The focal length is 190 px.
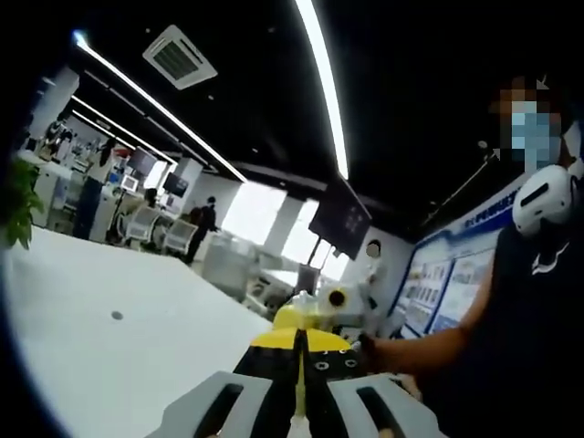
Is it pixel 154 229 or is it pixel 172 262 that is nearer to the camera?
pixel 172 262

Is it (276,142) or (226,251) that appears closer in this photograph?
(226,251)

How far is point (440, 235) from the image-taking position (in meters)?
2.770

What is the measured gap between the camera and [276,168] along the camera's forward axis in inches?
178.17

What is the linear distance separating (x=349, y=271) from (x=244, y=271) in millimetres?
3243

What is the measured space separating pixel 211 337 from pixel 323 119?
279.3 cm

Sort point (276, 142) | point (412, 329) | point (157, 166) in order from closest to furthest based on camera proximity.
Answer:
point (412, 329), point (276, 142), point (157, 166)

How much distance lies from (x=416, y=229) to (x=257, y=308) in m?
3.982

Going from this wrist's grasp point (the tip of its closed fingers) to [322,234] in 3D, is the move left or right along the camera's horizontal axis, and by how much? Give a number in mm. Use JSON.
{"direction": "right", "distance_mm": 110}

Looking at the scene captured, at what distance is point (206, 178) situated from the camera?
595.4 cm

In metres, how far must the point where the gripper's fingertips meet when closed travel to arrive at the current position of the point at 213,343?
0.567

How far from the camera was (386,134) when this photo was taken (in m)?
2.084

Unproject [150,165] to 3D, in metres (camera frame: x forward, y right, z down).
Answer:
(2.341, -2.568, -1.225)

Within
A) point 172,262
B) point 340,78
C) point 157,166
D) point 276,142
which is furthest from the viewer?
point 157,166

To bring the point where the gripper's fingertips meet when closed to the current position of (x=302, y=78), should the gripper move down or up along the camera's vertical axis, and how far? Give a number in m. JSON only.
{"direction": "up", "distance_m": 1.913}

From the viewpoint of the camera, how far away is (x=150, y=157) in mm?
2253

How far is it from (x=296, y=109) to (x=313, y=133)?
568 millimetres

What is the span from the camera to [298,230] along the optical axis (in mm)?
5206

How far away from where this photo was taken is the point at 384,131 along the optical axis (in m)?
2.050

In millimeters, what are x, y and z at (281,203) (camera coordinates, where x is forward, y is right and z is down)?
(5440, -582, -996)

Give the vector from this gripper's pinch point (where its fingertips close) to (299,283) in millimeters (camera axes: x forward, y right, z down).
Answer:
(940, -10, 203)

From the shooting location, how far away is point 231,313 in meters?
0.814

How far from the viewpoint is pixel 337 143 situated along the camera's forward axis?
2061 millimetres

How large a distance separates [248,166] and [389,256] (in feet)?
13.882

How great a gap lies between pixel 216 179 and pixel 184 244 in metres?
3.925

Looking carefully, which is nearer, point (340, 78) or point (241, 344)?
point (241, 344)

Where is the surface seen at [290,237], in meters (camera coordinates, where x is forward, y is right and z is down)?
(5.190, -0.303, -0.007)
